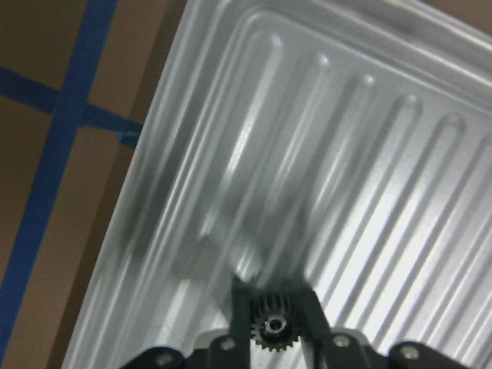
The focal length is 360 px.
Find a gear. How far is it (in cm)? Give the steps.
Location: (275, 328)
Edges: (275, 294), (275, 349)
Size in pixels = 349 - 294 = 55 px
Real size ~ 2.0 cm
Depth = focal length * real size / size in pixels = 360 * 2.0 / 55 = 13.1 cm
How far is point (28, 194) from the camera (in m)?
0.13
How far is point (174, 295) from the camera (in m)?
0.14
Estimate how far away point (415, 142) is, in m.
0.14
